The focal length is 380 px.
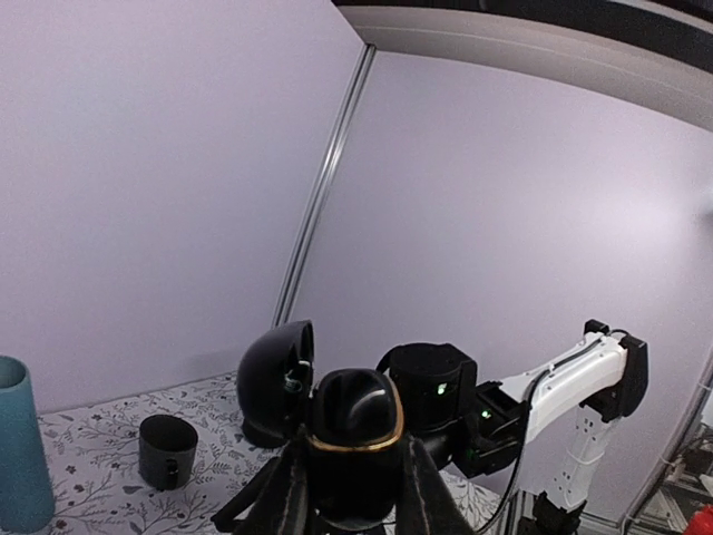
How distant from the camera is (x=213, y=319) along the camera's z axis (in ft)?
2.616

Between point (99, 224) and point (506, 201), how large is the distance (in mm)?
786

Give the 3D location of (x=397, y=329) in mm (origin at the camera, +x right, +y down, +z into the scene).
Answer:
(104, 157, 881)

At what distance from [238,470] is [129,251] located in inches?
16.41

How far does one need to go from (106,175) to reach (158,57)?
20.3 centimetres

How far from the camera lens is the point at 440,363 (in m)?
0.282

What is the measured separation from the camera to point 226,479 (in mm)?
531

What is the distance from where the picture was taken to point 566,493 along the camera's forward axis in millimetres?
447

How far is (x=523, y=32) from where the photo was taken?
1670 millimetres

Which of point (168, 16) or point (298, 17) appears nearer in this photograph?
point (168, 16)

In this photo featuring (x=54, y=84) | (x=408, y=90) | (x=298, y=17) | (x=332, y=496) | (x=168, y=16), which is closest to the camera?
(x=332, y=496)

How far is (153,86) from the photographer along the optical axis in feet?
1.644

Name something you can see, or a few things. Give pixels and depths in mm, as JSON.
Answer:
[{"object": "open black charging case", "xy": [354, 415], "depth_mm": 75}]

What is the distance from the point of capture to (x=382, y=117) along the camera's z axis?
3.029 feet

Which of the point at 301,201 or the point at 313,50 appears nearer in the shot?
the point at 313,50

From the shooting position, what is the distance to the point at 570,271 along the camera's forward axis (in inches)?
27.97

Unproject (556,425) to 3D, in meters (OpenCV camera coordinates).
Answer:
(0.446, 0.356, 0.700)

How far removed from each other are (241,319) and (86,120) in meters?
0.582
